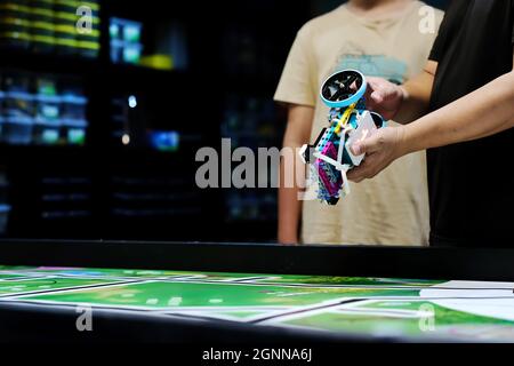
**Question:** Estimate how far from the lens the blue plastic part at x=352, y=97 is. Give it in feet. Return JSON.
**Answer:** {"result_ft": 5.8}

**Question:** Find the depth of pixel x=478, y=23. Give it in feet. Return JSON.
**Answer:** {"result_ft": 6.1}

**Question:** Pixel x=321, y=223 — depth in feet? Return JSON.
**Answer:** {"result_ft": 7.0}

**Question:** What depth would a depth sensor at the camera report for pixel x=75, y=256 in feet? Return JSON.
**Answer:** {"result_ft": 6.8}

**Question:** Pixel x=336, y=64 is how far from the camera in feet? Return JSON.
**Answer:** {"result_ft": 6.9}

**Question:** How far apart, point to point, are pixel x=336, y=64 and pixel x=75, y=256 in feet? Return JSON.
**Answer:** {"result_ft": 2.3}

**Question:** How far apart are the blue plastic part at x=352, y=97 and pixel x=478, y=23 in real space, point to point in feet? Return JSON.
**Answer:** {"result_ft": 1.0}

